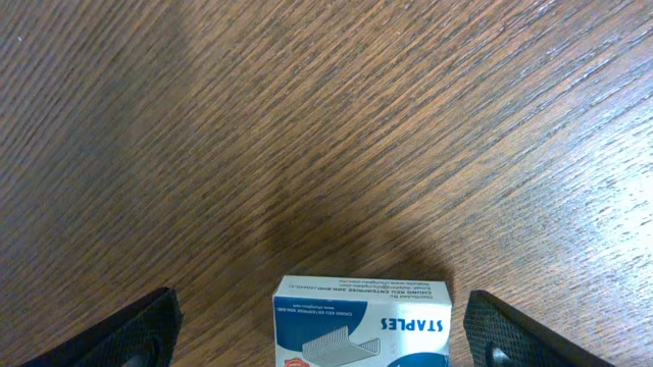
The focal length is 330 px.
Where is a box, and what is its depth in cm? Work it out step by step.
Position in the image: (352, 321)
Edge pixels: (274, 321), (450, 321)
Size in the image = 450 − 274 = 176 px
Physical size ≈ 5.1 cm
Distance from the camera = focal length × physical size ÷ size in the image = 330 × 5.1 ÷ 176 = 9.6 cm
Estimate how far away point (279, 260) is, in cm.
11.1
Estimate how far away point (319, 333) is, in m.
0.098
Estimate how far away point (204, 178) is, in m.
0.109
